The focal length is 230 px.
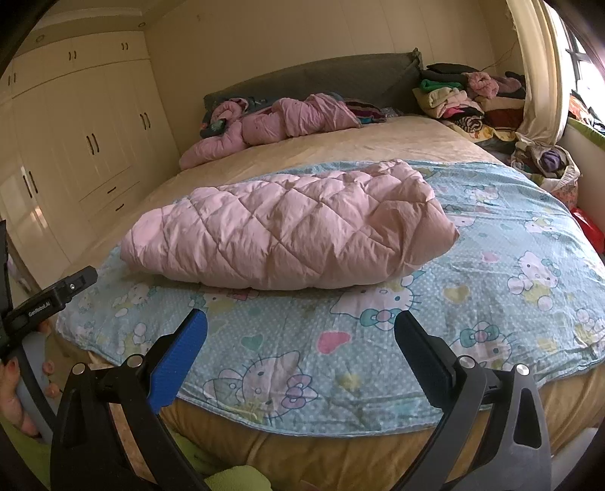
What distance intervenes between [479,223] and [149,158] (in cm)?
291.2

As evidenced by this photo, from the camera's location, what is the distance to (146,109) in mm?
1928

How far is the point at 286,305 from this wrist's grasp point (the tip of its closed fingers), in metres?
0.181

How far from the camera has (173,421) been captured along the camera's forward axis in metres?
0.192

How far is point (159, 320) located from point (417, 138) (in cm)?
115.2

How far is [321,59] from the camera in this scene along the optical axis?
5.394 feet

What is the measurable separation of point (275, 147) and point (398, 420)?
1.412 metres

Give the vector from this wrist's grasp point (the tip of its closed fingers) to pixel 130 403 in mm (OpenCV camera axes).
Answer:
(-53, 11, -85)

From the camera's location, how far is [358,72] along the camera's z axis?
154.6 cm

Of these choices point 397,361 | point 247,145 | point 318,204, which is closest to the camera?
point 397,361

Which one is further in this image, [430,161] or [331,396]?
[430,161]

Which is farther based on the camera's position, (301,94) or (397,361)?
(301,94)

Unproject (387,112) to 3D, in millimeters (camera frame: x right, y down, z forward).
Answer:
(686, -1091, 1535)

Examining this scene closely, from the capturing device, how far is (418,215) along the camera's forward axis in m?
0.231

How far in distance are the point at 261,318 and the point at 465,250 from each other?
1.026ft

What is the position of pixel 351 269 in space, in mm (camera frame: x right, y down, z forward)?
(56, 24, 256)

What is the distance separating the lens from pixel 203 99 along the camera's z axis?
6.767ft

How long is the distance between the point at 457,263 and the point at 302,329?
232 mm

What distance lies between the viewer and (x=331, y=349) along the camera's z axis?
0.779 feet

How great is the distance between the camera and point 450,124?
1.177 m

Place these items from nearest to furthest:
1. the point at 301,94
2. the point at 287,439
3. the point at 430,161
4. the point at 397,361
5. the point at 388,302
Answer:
the point at 287,439
the point at 397,361
the point at 388,302
the point at 430,161
the point at 301,94

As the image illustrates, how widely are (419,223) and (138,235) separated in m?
0.467

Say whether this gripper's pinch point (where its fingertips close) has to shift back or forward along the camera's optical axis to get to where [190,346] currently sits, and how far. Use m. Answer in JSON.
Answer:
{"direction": "back", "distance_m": 0.038}

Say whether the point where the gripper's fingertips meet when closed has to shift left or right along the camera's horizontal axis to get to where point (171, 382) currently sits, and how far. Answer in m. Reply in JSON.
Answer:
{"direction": "left", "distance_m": 0.053}

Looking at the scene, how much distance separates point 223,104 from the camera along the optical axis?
1.537 m

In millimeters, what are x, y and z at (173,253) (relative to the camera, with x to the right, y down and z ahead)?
(-208, 7, 338)
